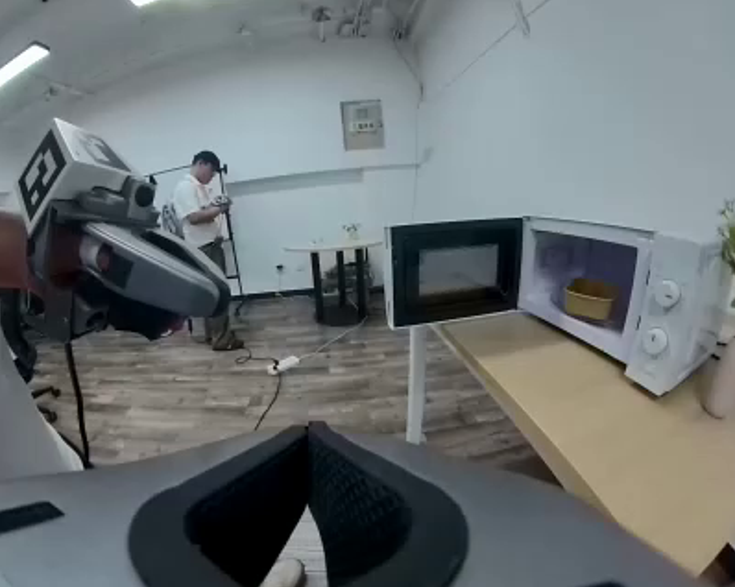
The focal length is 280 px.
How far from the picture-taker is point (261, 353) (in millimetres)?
1981

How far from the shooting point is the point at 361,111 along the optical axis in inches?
111.06

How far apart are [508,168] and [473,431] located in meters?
1.644

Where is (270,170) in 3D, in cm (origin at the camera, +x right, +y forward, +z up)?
(-103.1, 277.3, 136.3)

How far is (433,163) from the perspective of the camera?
285.3cm

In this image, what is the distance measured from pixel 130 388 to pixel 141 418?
41.1cm

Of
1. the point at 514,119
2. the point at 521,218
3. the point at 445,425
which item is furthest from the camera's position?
the point at 514,119

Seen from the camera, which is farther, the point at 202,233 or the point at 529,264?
the point at 202,233

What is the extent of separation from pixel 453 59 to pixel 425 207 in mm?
1540

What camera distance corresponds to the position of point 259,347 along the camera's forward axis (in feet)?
6.766

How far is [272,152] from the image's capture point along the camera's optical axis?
107.07 inches

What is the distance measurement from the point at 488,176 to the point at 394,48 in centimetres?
216.8

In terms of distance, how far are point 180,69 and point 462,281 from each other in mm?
3728

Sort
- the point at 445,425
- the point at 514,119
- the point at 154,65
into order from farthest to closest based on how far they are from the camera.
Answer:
the point at 154,65 > the point at 514,119 > the point at 445,425

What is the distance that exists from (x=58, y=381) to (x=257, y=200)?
8.625 feet

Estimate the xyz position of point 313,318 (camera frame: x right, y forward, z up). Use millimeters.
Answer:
(-515, 2623, -242)

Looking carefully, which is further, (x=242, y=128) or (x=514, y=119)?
(x=242, y=128)

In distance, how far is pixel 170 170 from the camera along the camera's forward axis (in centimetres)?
243.2

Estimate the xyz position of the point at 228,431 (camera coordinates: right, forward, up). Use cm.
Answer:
(-68.5, 122.6, -71.7)

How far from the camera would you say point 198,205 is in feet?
5.707

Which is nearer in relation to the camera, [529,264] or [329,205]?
[529,264]

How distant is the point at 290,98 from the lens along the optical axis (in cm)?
259.8

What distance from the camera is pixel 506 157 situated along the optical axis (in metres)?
1.775
